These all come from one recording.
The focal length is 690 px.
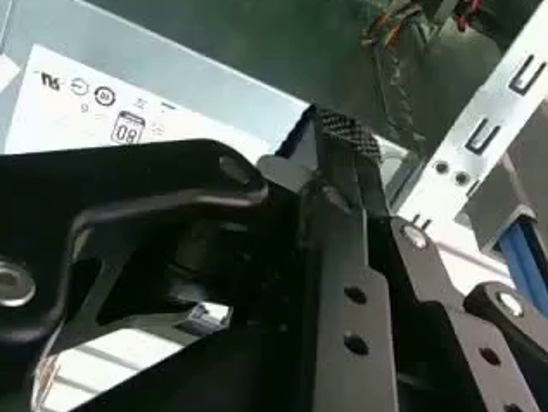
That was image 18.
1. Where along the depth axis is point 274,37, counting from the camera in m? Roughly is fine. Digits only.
0.24
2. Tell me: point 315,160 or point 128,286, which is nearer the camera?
point 128,286
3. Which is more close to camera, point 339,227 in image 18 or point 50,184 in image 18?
point 50,184 in image 18
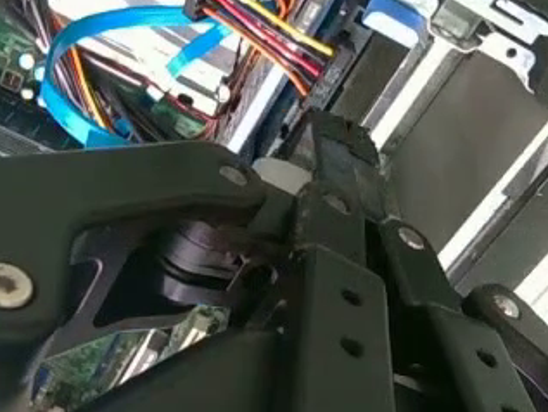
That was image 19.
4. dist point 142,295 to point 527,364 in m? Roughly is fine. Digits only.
0.06
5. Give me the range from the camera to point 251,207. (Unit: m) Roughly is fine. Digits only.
0.11
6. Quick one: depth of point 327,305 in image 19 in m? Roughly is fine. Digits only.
0.09
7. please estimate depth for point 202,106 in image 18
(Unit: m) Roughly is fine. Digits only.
0.22
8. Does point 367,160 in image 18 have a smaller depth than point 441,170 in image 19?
Yes.
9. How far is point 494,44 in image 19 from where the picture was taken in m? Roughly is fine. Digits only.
0.20
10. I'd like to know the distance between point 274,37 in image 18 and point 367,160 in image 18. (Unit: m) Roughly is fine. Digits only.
0.11
